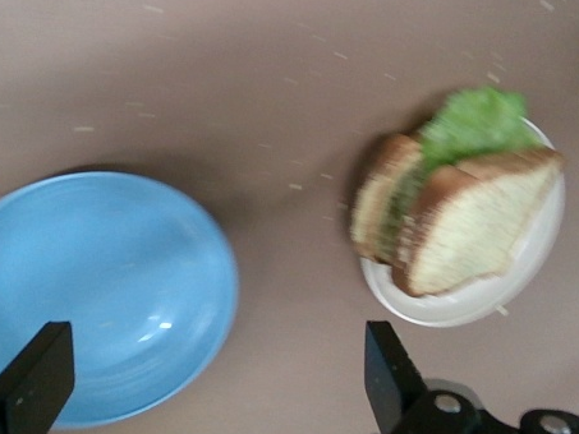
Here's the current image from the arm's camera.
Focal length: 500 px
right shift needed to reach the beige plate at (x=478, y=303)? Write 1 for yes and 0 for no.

1

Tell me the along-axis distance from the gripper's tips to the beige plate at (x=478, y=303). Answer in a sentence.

The approach depth from the fingertips to the beige plate at (x=478, y=303) is about 289 millimeters.

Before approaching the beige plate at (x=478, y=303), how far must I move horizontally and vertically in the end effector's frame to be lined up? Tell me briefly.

You'd move 223 millimeters right and 113 millimeters down.

